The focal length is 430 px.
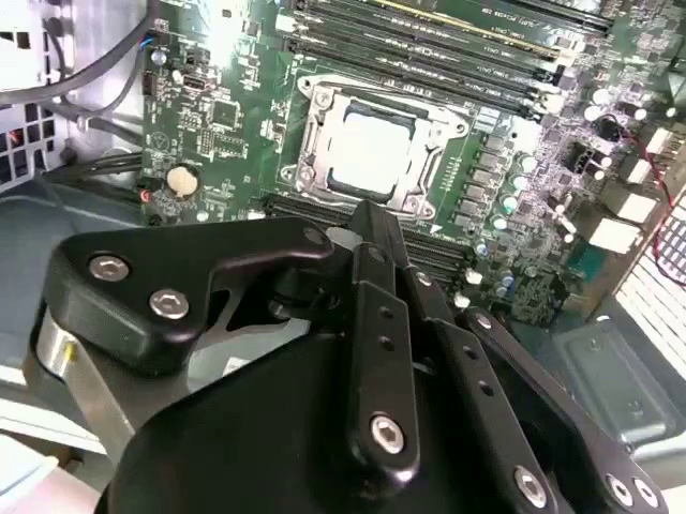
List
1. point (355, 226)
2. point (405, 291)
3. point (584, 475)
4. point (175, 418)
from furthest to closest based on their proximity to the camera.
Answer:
point (355, 226)
point (405, 291)
point (584, 475)
point (175, 418)

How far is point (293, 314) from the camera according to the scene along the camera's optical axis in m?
0.11

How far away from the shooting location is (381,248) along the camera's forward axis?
0.12m

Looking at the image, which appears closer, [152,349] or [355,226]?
[152,349]

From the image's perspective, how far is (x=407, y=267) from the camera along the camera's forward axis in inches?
4.94

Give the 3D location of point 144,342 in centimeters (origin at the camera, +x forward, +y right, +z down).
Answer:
(6.6, -3.1, 1.4)

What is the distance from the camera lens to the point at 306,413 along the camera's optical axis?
6.9cm

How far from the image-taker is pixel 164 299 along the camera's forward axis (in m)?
0.07

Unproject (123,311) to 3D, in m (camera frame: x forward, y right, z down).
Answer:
(0.066, -0.034, 0.009)

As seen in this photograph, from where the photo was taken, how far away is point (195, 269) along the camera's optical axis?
81 millimetres

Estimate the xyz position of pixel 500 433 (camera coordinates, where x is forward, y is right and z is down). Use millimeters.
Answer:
(72, 27, 30)

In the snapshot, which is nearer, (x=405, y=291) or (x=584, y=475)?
(x=584, y=475)

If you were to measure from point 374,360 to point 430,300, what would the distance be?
42mm

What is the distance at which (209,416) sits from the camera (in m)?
0.06

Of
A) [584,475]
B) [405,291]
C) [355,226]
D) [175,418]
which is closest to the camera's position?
[175,418]

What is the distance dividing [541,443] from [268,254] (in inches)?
2.91

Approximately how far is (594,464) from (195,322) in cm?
7.8

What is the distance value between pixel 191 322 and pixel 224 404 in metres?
0.01

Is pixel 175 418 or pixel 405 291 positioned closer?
pixel 175 418

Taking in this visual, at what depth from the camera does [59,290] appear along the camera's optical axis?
6.8cm

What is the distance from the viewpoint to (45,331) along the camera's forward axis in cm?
7.4

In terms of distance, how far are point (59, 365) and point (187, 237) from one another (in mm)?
33

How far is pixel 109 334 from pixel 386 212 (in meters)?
0.11
